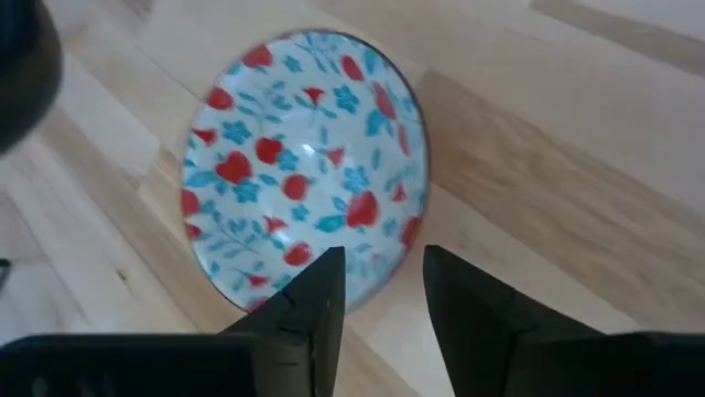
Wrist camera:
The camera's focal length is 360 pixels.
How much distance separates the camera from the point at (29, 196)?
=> Roughly 13.2 inches from the viewpoint.
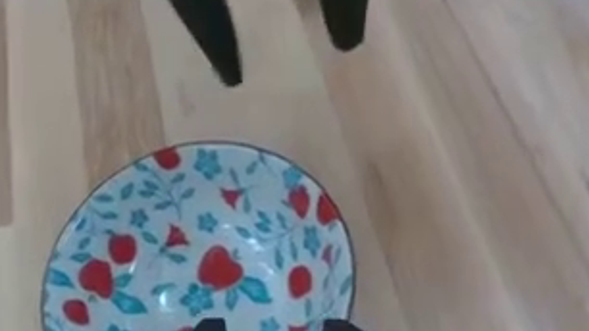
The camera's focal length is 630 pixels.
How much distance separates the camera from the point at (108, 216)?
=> Roughly 10.1 inches from the viewpoint.
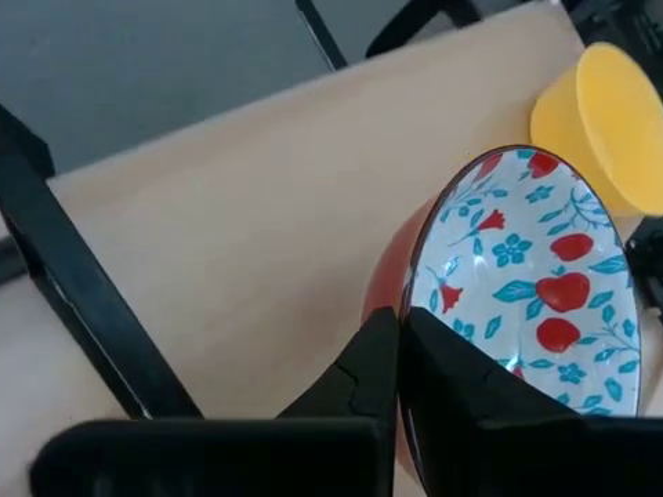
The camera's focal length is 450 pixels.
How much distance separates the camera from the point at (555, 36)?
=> Roughly 13.6 inches from the viewpoint.
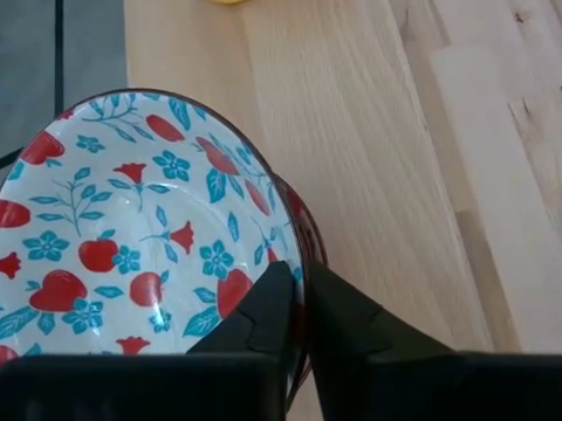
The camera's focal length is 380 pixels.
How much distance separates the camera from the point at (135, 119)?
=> Roughly 4.9 inches from the viewpoint.
